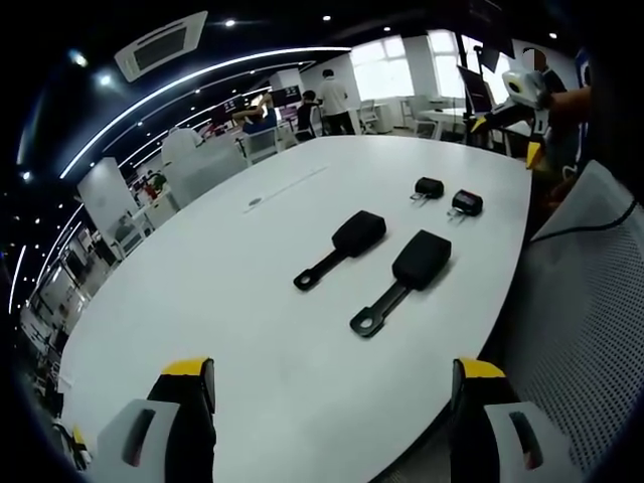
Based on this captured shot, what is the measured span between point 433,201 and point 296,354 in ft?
1.116

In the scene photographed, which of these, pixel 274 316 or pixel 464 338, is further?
pixel 274 316

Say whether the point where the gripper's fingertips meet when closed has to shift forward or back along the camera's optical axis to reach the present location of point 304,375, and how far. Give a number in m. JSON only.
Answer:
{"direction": "forward", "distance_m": 0.075}

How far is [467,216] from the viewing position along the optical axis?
0.302 meters

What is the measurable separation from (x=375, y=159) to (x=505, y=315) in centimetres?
55.2

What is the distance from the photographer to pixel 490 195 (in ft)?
1.085

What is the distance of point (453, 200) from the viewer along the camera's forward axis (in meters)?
0.322

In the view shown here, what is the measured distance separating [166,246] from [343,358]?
669 millimetres

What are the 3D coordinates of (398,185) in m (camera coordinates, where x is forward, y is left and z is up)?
(0.428, -0.146, 0.154)

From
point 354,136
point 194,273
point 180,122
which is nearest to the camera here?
point 194,273

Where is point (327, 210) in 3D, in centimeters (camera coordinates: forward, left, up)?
(41.5, 0.8, 9.0)

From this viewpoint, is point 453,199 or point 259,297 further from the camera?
point 453,199

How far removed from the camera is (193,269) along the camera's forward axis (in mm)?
390

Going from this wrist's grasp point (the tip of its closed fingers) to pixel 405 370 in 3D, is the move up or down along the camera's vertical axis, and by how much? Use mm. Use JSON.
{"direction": "down", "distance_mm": 48}

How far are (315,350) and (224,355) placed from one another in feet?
0.398

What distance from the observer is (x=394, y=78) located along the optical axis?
295.2 cm

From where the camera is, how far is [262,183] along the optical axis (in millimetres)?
677

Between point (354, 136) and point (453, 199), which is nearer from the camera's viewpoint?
point (453, 199)

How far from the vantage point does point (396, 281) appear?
9.61 inches

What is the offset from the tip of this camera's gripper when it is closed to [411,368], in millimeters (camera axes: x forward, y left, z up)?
(55, -71, -47)

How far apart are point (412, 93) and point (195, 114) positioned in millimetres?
5089

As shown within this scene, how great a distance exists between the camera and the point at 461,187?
0.372 m

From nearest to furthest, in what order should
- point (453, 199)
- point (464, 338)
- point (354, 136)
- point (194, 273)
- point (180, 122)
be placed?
point (464, 338) < point (453, 199) < point (194, 273) < point (354, 136) < point (180, 122)

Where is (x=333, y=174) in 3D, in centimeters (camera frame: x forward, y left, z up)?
(56.2, -0.6, 22.7)

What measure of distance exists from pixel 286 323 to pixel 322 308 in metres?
0.048

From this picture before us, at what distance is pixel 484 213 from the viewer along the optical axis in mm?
297

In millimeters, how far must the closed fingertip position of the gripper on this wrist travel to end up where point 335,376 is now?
89
